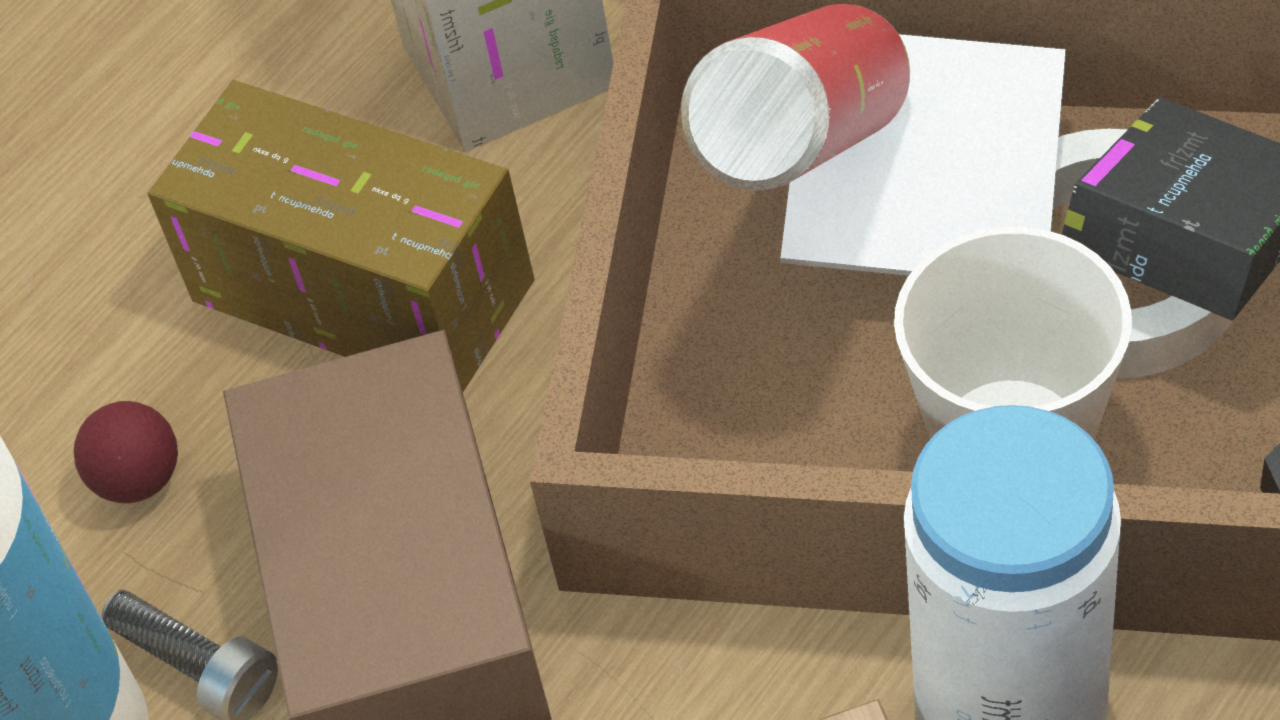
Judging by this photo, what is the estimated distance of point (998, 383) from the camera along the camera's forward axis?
3.275 feet

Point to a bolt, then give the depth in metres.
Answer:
(215, 667), 0.937 metres

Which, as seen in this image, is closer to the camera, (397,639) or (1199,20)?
(397,639)

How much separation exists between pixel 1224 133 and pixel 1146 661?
0.685ft

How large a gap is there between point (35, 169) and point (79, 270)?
0.210 ft

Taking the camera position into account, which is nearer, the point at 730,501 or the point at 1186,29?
the point at 730,501

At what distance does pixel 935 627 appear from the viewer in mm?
835

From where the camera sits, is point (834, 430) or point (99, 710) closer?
point (99, 710)

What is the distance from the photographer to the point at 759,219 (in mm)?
1064

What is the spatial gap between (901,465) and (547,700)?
16.2cm

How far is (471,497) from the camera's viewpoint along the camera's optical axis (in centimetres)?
93.9

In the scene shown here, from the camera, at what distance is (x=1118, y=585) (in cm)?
91.3

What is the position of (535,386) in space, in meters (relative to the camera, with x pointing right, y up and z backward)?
(-0.041, -0.011, -1.031)

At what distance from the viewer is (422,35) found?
1080 millimetres

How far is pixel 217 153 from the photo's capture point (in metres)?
1.025

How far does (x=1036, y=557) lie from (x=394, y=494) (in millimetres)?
261

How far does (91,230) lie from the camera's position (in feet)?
3.625

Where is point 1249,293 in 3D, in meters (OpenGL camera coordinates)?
(0.223, 0.024, -0.950)
